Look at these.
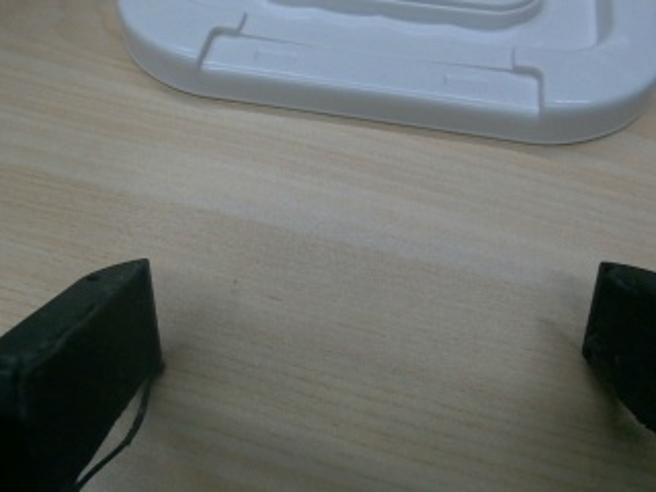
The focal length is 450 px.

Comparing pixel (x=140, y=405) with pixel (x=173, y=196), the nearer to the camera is pixel (x=140, y=405).
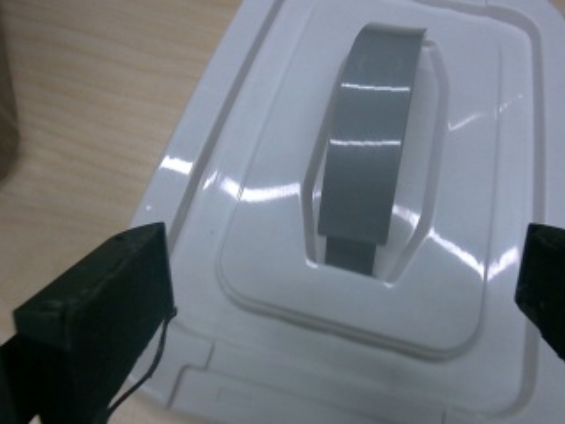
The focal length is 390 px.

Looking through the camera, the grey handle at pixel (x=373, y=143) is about 126 mm away.
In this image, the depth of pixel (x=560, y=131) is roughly 166 mm.
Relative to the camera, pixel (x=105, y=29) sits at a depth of 209 mm.
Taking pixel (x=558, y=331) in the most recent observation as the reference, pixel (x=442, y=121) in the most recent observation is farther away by 103 mm.
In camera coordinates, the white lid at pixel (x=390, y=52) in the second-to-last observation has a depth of 133 mm.
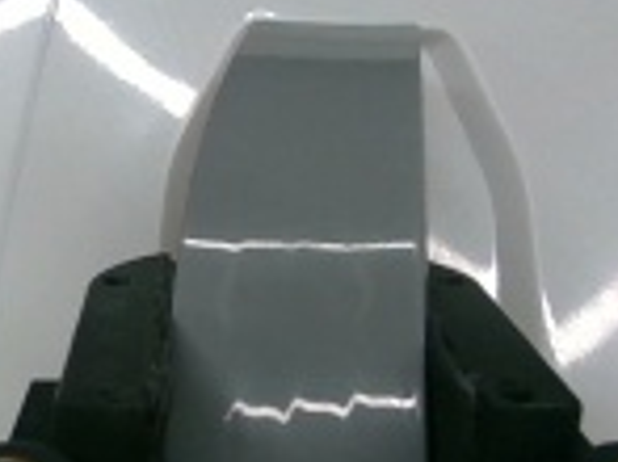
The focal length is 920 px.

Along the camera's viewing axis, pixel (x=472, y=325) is 88 mm out.
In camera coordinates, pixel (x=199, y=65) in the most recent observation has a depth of 157 mm.
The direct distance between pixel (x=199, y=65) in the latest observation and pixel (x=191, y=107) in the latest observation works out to 10 mm.
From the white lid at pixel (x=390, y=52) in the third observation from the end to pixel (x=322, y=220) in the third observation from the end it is 59 mm.
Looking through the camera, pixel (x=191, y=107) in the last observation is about 151 mm away.
